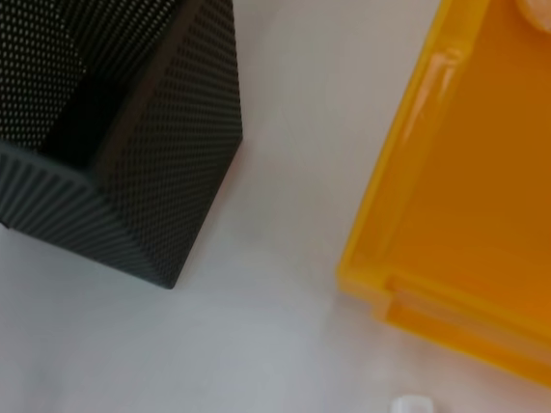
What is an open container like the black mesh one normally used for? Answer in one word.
Storage
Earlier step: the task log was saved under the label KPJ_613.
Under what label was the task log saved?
KPJ_613
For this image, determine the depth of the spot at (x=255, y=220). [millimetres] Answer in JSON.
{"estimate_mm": 233}
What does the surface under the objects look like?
A plain whitish surface
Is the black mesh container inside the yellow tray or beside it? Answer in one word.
Beside
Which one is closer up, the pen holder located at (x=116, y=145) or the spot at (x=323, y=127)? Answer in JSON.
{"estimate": "pen holder located at (x=116, y=145)"}
